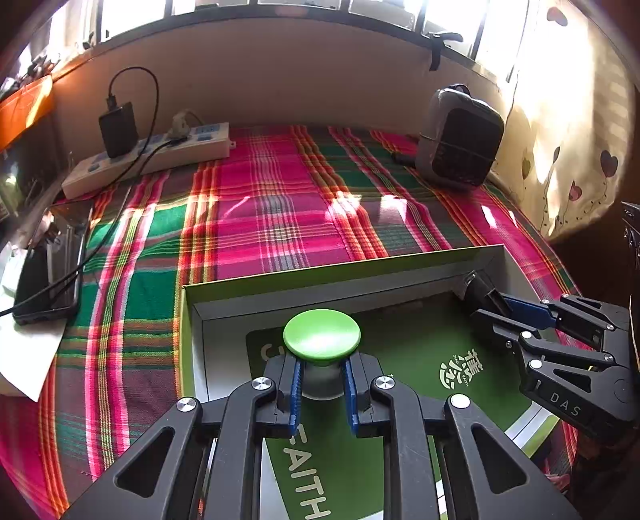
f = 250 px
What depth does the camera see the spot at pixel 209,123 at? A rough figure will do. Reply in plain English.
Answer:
Around 322 millimetres.
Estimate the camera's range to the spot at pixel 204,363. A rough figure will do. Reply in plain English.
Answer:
118 millimetres or so.
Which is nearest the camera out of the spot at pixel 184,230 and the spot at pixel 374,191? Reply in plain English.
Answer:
The spot at pixel 184,230, by the look of it.
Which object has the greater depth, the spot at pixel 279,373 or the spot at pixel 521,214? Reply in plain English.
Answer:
Farther: the spot at pixel 521,214
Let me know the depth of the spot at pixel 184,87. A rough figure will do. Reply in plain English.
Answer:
Close to 261 millimetres.
